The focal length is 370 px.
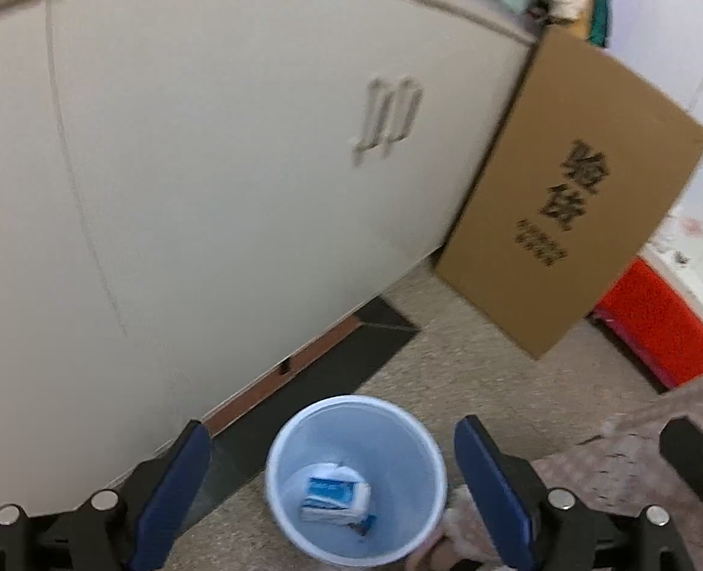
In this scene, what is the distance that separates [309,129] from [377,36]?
0.452ft

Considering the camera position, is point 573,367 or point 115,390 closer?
point 115,390

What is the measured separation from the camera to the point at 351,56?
347 millimetres

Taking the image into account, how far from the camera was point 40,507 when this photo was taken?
0.34 metres

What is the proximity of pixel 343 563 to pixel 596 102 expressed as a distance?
96.1 centimetres

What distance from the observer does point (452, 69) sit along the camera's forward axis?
0.51 m

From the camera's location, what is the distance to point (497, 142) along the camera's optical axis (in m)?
0.84

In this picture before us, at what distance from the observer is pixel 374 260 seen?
2.592 ft

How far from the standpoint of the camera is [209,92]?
25.9 cm

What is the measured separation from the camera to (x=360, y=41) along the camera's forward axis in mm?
340

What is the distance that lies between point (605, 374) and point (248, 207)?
4.181 feet

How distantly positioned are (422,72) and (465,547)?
726 millimetres

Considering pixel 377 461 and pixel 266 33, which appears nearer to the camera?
pixel 266 33

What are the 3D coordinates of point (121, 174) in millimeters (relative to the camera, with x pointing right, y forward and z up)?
(-176, 242, 92)

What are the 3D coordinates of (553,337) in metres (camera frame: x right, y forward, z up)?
(0.590, 0.967, -0.138)

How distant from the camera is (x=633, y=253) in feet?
2.34

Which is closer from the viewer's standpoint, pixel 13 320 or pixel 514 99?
pixel 13 320
